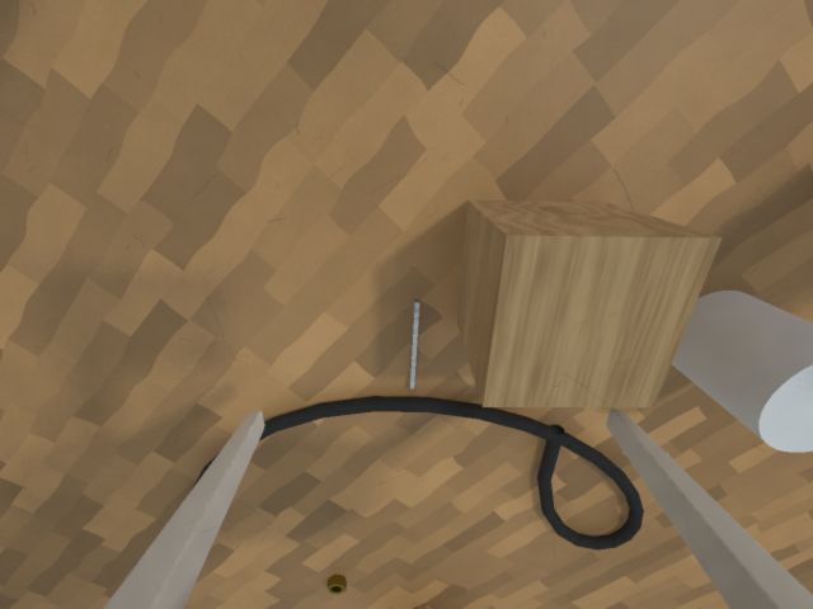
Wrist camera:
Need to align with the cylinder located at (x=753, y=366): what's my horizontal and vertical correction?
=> Right: 3.8 inches; up: 0.4 inches
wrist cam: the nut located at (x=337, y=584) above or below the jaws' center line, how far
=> Down: 6.1 inches
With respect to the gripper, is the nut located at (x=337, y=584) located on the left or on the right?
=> Left
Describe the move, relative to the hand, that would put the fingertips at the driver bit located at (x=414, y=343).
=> Left: 0.2 inches; up: 0.1 inches; forward: 1.5 inches
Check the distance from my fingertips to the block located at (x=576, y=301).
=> About 1.9 inches
